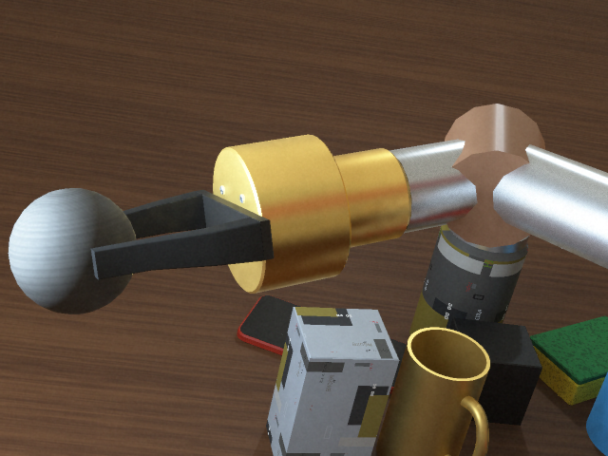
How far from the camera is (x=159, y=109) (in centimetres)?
140.5

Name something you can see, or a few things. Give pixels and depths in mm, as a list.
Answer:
- box (332, 383): 831 mm
- sponge (574, 359): 1046 mm

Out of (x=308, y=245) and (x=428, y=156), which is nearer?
(x=308, y=245)

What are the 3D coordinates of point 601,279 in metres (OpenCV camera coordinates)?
(0.340, 0.059, 1.251)

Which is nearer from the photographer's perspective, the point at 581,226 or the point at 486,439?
the point at 581,226

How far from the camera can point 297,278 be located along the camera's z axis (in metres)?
0.604

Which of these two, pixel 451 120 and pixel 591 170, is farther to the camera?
pixel 451 120

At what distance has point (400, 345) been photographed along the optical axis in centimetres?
105.3

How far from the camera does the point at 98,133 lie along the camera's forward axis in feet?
4.326

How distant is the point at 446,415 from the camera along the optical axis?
0.868m

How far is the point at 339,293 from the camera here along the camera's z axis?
1.125 m

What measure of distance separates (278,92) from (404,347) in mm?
574

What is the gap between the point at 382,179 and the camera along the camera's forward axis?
2.024 ft

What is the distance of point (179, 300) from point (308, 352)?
27.3 cm

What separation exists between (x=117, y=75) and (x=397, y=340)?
2.001ft

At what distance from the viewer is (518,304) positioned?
1172mm

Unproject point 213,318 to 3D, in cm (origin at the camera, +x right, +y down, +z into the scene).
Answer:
(-8.7, 8.7, 104.6)

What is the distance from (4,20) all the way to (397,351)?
83.1 cm
